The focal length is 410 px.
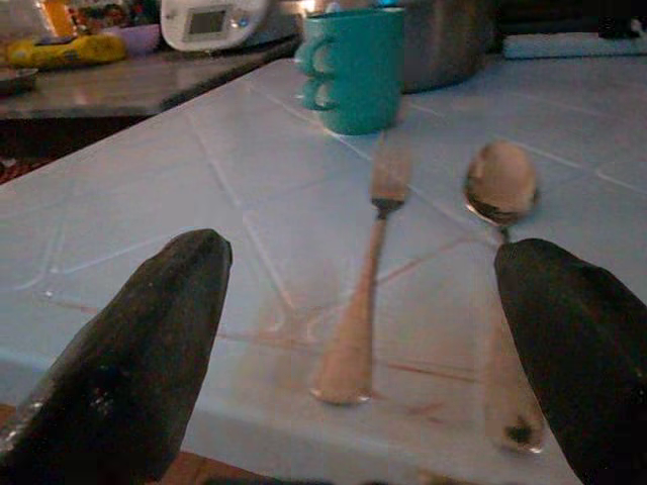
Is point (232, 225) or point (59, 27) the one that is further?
point (59, 27)

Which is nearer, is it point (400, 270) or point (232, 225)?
point (400, 270)

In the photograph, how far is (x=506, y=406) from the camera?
0.410 ft

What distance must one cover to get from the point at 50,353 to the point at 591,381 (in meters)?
0.18

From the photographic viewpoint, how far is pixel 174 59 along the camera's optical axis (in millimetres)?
913

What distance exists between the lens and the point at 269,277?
193mm

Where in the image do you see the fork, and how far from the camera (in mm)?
[363,294], 176 mm

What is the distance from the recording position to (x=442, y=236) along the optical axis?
0.675 ft

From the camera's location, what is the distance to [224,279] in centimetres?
9.8

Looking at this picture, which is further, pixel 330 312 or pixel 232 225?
pixel 232 225

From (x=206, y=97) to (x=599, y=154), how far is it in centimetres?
45.1

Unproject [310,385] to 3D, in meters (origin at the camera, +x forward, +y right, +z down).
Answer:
(0.140, -0.003, 0.051)

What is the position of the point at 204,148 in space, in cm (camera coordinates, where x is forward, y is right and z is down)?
(36.5, -10.2, -7.9)

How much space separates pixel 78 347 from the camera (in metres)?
0.06

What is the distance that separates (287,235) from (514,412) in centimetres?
13.6

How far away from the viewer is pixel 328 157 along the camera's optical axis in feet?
1.03

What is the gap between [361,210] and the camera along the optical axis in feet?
0.78

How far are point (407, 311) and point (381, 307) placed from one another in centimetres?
1.1
